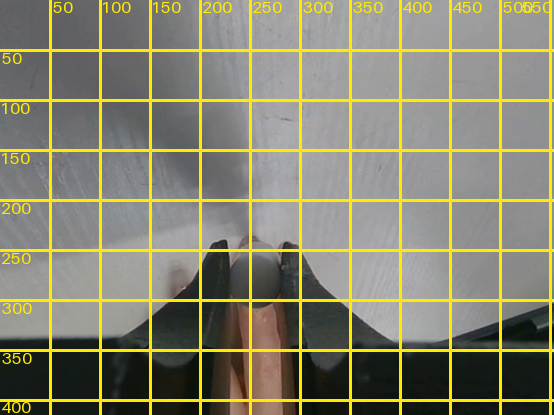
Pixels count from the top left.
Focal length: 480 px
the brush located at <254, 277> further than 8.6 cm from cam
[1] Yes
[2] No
[1]

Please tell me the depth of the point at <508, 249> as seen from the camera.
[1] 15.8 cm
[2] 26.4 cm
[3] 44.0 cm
[2]

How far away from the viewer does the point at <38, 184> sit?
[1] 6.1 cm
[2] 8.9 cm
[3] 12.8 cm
[3]

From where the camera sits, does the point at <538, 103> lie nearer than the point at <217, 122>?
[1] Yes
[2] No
[2]

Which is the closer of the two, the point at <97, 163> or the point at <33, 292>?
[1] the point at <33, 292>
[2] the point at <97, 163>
[2]

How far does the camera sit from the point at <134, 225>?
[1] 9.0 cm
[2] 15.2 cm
[2]

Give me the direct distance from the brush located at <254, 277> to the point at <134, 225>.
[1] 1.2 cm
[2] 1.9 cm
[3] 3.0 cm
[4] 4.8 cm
[4]

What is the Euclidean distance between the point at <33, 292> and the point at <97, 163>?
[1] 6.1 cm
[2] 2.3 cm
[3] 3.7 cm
[1]

